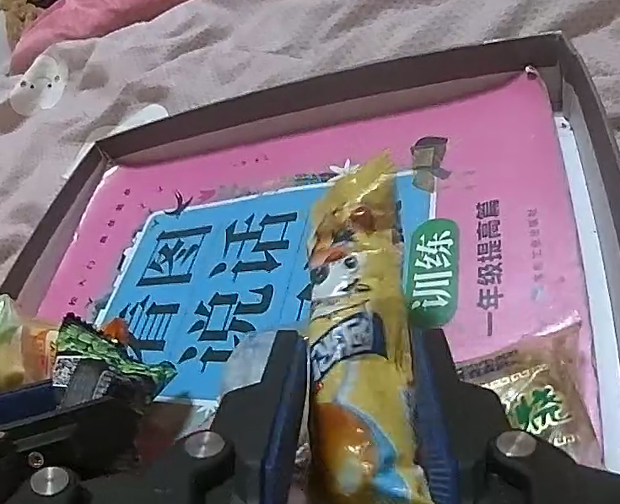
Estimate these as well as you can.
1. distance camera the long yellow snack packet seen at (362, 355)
118 mm
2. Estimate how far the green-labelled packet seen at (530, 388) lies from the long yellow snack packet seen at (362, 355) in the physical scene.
42 mm
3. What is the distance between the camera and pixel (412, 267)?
195 mm
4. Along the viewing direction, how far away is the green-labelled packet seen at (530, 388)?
115 mm
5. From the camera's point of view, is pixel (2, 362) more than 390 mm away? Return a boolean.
false
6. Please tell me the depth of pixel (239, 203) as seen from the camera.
267 mm
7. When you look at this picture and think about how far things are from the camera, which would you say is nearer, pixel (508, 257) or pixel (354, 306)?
pixel (354, 306)
